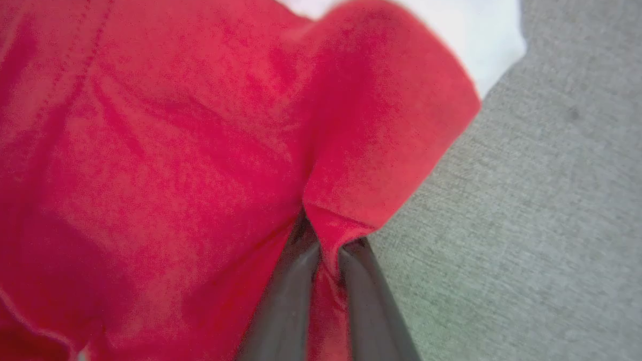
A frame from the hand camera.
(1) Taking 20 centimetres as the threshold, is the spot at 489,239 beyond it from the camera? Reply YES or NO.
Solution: NO
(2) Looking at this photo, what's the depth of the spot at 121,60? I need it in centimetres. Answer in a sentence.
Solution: The spot at 121,60 has a depth from the camera of 9.2 centimetres.
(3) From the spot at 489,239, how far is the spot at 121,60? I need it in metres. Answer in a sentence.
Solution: Between the spot at 489,239 and the spot at 121,60, the distance is 0.143 metres.
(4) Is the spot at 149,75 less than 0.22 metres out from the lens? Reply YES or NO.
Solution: YES
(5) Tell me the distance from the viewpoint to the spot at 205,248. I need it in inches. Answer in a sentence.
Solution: The spot at 205,248 appears at a camera distance of 3.6 inches.
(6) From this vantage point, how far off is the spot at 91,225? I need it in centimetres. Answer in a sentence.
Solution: In camera coordinates, the spot at 91,225 has a depth of 9.3 centimetres.
